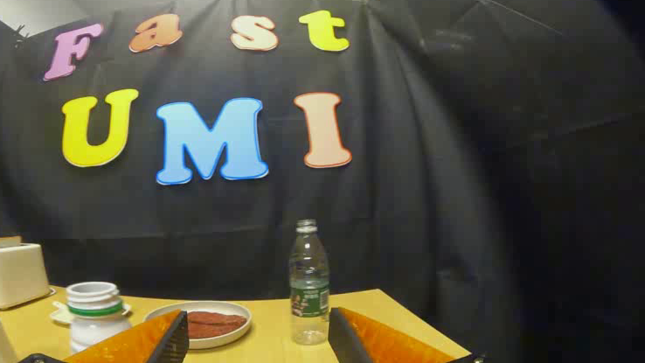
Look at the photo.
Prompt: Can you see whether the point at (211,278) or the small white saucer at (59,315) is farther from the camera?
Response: The point at (211,278).

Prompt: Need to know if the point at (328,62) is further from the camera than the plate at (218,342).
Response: Yep.

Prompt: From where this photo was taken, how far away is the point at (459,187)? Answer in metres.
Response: Approx. 0.74 m.

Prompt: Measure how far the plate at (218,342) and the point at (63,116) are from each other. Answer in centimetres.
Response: Approx. 91 cm.

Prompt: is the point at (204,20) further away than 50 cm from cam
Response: Yep.

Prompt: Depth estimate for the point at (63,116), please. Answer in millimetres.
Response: Approx. 621 mm.

